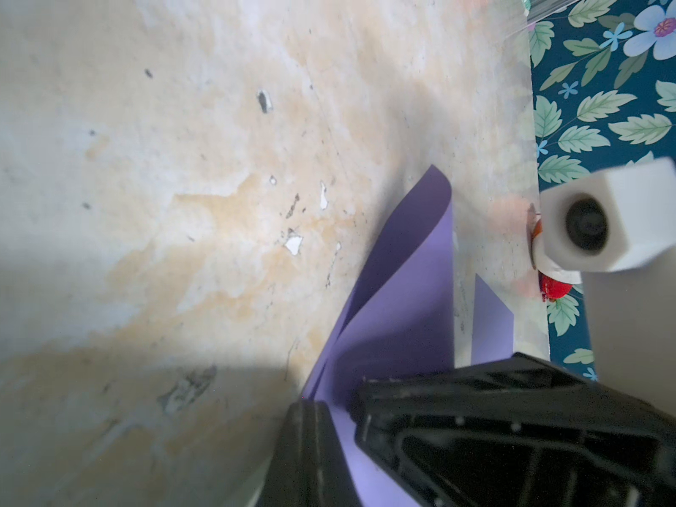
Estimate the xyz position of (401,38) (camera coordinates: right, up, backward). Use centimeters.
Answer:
(3.7, 12.1, -17.4)

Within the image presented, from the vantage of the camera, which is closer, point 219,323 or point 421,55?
point 219,323

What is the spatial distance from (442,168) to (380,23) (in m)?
0.09

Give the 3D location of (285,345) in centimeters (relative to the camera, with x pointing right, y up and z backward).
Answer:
(-1.9, -3.0, -9.7)

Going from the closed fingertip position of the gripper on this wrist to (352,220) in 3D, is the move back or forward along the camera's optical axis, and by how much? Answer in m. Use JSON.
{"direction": "forward", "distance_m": 0.033}

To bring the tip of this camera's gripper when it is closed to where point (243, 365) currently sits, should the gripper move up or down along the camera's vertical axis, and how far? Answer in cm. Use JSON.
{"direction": "up", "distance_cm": 1.9}

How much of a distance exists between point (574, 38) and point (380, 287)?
72.1cm

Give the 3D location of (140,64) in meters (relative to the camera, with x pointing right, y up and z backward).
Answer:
(-0.051, 0.045, -0.068)

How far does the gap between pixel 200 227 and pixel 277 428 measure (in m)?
0.07

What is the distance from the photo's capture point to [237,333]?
84 millimetres

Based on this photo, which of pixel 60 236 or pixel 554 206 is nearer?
pixel 60 236

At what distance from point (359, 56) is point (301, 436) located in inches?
5.98

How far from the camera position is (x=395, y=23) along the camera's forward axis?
0.17 meters

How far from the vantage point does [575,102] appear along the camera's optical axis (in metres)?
0.58

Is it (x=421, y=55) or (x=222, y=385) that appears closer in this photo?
(x=222, y=385)

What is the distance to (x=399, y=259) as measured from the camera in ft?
0.43

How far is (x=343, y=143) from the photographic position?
0.13 m

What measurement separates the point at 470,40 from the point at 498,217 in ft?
0.53

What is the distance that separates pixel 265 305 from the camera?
92mm

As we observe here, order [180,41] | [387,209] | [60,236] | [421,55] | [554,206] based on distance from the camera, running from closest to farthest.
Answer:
[60,236], [180,41], [554,206], [387,209], [421,55]

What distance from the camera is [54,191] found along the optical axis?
0.06 metres

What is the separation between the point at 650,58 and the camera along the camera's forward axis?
51.6 centimetres

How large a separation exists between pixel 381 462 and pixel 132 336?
3.57 inches

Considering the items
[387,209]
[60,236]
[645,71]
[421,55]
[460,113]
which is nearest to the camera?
[60,236]

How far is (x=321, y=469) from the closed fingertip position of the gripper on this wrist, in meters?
0.03

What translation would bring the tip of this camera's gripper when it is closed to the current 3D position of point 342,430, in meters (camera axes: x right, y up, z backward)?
(0.010, -0.013, -0.015)

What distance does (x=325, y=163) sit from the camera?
0.12m
